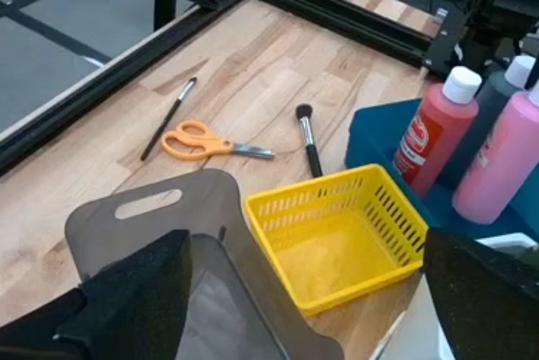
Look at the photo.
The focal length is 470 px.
If the hand keeps moving straight where it points, how far until the fingertips are level with the white cap @ 463,81?
Roughly 31.1 cm.
What lateral offset separates the pink bottle @ 531,124 from the gripper's fingertips?
Right by 20.7 cm.
How big is the gap between the gripper tips and the yellow basket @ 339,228?
Roughly 37.3 cm.
lateral offset of the white cap @ 463,81 from the gripper fingers?
Right by 15.5 cm.
How far ahead, along the approach direction, is the pink bottle @ 531,124 from the gripper fingers?
Roughly 28.5 cm.
